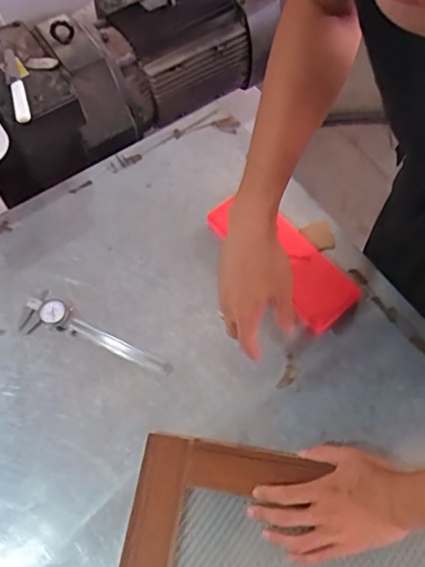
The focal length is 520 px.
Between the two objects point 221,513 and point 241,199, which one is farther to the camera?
point 221,513

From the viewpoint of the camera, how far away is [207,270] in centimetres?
77.4

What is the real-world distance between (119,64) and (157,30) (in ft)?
0.313

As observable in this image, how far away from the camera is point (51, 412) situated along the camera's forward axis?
69.5 cm

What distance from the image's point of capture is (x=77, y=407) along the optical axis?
2.281 ft

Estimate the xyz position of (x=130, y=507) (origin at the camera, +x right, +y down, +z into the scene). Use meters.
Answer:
(-0.097, 0.265, 0.622)

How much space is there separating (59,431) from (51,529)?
0.116 metres

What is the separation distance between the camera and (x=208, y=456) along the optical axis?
649 mm

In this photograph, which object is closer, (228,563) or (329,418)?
(228,563)

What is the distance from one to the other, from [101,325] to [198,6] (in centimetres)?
60.1

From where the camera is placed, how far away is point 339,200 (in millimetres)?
1702

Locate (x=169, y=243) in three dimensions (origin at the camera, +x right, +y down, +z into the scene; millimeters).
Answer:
(-67, -63, 801)

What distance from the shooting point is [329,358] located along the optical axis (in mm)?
713

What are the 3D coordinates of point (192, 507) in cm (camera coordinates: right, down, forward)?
(-2.4, 26.7, 62.6)

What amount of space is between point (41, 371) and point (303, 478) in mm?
374

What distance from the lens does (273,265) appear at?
551 millimetres

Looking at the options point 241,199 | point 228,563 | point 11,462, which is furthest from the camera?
point 11,462

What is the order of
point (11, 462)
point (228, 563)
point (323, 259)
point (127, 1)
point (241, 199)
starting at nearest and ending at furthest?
point (241, 199) → point (228, 563) → point (11, 462) → point (323, 259) → point (127, 1)

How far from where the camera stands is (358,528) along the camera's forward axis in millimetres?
573

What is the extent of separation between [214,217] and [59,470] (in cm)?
40.3

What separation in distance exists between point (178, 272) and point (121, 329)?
121mm

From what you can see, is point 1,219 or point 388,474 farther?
point 1,219

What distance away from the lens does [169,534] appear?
24.07 inches
